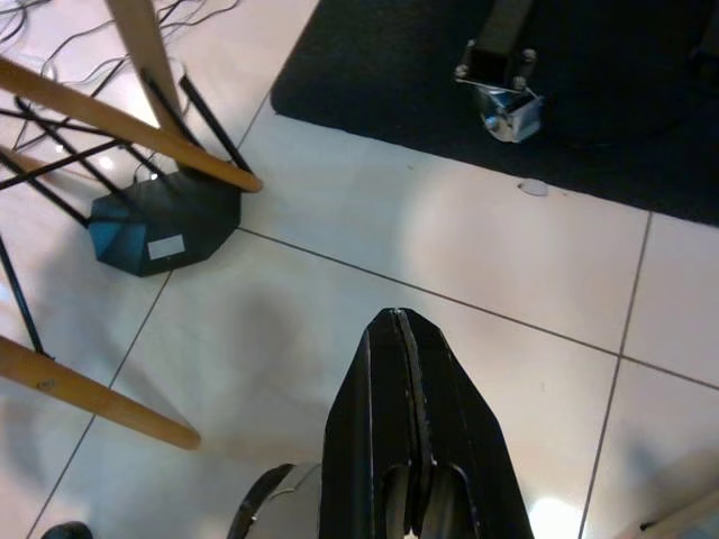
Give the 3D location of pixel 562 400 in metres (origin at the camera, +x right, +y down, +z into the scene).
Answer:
(0.249, 0.164, 0.559)

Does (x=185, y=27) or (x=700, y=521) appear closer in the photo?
(x=700, y=521)

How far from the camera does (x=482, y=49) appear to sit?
59.1 cm

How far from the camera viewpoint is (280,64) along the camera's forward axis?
806 mm

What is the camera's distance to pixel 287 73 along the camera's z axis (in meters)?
0.794

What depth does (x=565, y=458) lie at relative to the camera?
541mm

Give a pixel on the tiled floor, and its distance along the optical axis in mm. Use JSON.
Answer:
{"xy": [371, 241], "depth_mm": 655}

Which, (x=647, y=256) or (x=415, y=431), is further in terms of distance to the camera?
(x=647, y=256)

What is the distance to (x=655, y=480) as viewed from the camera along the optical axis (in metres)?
0.522

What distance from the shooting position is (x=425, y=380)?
0.078m

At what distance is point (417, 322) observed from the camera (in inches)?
3.80

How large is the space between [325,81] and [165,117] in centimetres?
28.5

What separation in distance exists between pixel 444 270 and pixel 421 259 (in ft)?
0.111

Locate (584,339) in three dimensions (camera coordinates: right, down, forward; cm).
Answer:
(28.7, 9.3, 57.9)

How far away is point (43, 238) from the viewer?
748mm

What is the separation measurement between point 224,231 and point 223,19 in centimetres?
44.8

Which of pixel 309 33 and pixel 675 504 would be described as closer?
pixel 675 504

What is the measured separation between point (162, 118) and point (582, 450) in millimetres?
685
